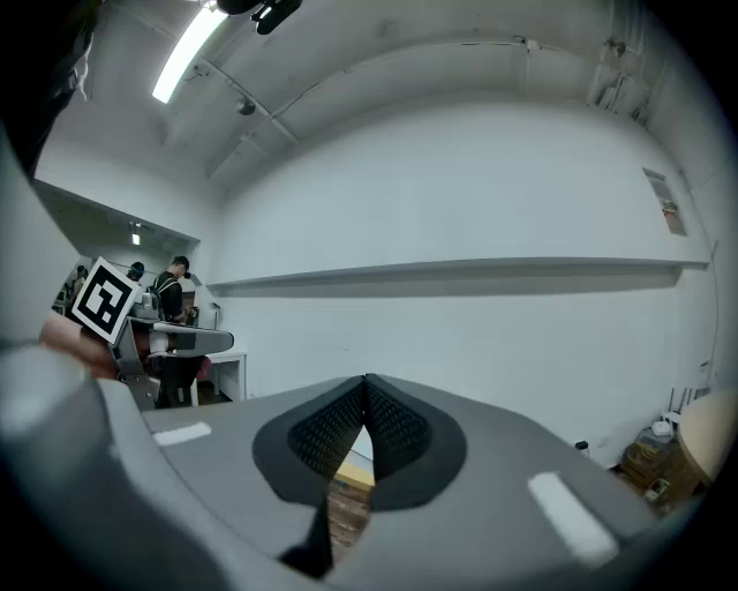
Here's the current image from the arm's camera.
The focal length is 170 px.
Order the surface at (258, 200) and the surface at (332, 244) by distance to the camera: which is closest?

surface at (332, 244)

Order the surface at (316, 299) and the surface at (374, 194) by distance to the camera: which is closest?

surface at (374, 194)

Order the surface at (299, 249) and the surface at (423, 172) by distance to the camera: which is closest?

surface at (423, 172)

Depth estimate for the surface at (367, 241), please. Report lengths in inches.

42.5

